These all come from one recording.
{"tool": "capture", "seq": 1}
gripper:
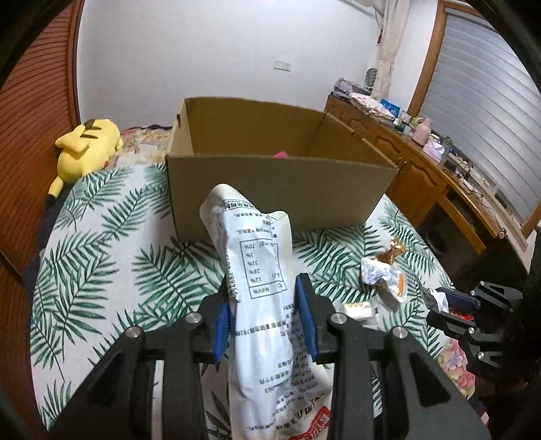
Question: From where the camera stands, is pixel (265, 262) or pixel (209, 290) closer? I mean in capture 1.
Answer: Pixel (265, 262).

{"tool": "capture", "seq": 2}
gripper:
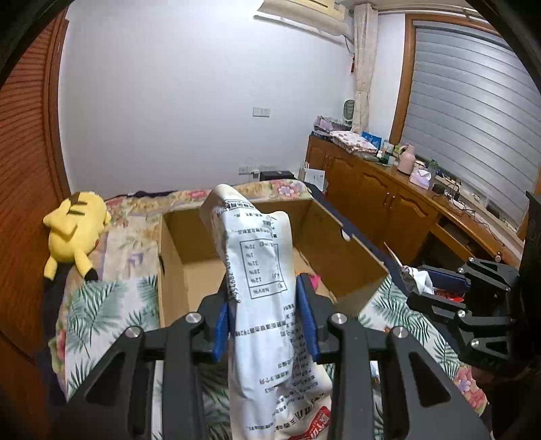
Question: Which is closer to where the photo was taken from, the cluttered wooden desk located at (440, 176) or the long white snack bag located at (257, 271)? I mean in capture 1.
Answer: The long white snack bag.

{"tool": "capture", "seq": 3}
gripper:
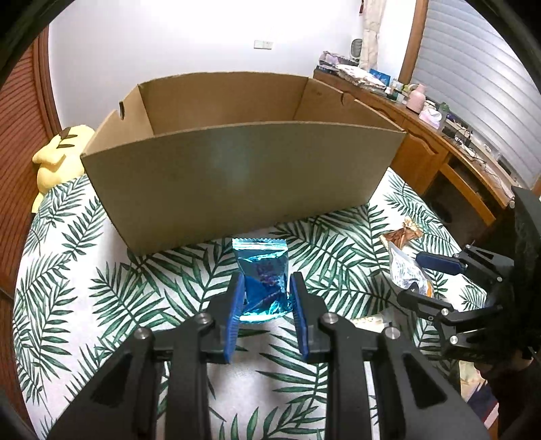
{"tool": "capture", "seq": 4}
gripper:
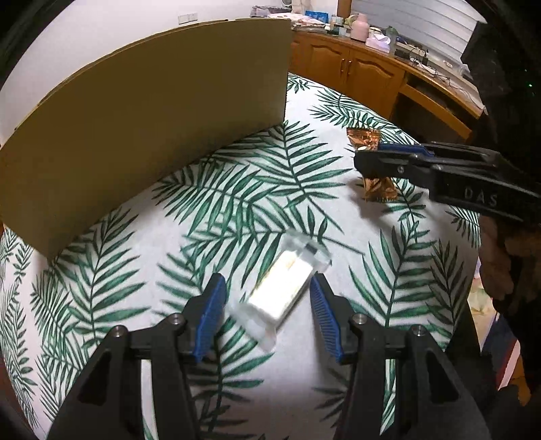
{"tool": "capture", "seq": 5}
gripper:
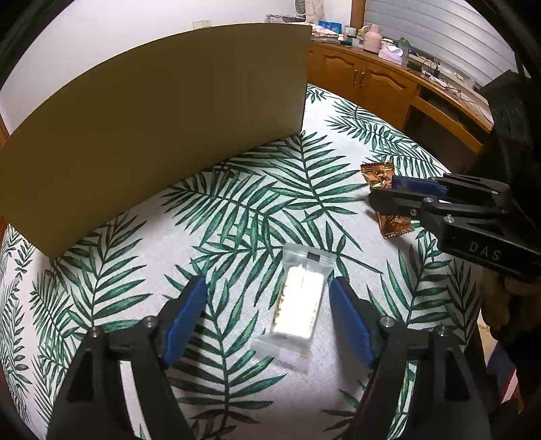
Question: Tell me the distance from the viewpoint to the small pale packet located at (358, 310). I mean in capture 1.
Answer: 21.0 cm.

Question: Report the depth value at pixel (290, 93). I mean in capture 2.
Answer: 173.6 cm.

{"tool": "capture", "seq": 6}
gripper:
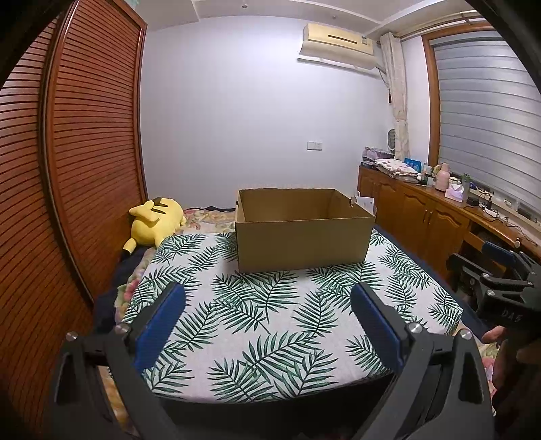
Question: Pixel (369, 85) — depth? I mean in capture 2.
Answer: 152.1 cm.

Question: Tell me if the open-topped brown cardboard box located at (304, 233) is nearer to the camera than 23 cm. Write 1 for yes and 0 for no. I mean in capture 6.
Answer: 0

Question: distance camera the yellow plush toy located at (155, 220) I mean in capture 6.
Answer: 92.6 cm.

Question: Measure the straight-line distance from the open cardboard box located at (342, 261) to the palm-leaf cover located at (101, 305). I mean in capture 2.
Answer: 45.3 cm.

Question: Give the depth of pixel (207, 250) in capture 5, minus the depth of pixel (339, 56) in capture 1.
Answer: -138.4 cm.

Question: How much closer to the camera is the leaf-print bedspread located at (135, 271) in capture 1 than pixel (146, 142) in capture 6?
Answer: 160.2 cm.

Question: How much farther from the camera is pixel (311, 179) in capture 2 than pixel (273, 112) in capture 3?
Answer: 169.8 cm.

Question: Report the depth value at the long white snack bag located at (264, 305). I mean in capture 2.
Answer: 9.1 cm.

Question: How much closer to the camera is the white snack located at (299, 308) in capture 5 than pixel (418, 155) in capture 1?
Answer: 98.0 cm.

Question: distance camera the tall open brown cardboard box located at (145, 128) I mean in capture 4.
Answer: 12.3 cm.

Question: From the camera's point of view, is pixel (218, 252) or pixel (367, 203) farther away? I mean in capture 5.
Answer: Pixel (367, 203).

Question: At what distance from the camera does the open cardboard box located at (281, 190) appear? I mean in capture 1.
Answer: 22.2 cm.

